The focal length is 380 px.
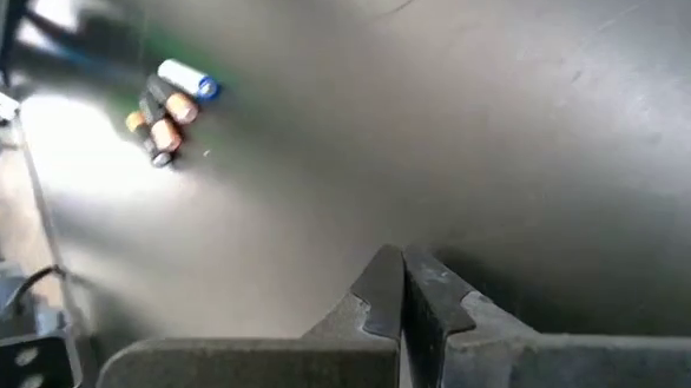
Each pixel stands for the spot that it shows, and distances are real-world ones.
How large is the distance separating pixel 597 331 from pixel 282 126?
0.129 meters

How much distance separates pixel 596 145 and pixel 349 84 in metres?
0.084

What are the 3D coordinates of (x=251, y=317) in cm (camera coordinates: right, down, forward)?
(-3.9, 5.2, 16.0)

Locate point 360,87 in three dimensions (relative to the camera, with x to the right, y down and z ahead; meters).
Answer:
(0.005, -0.039, 0.141)

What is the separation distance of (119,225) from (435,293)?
0.750ft

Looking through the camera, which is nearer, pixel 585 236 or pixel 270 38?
pixel 585 236

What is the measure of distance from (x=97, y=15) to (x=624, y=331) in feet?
1.243

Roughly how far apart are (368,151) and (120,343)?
0.193 metres

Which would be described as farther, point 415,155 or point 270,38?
point 270,38

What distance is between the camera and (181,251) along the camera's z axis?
0.642 ft

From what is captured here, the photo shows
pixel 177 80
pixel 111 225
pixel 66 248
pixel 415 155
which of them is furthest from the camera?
pixel 66 248

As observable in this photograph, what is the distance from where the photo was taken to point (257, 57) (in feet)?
0.587

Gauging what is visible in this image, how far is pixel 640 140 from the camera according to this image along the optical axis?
0.089 m

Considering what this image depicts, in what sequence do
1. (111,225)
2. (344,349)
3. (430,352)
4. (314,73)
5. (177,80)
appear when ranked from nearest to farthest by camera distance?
1. (344,349)
2. (430,352)
3. (314,73)
4. (177,80)
5. (111,225)

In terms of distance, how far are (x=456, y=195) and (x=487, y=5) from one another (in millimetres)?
59

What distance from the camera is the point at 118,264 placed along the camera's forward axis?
23.4cm

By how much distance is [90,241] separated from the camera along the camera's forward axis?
0.261 meters

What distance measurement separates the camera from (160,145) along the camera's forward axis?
0.660 ft

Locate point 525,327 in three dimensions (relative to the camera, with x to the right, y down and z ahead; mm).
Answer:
(30, 22, 62)

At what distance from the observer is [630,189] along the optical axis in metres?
0.089

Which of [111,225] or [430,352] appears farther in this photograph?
[111,225]

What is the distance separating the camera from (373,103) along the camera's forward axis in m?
0.136

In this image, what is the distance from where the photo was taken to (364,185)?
0.134m
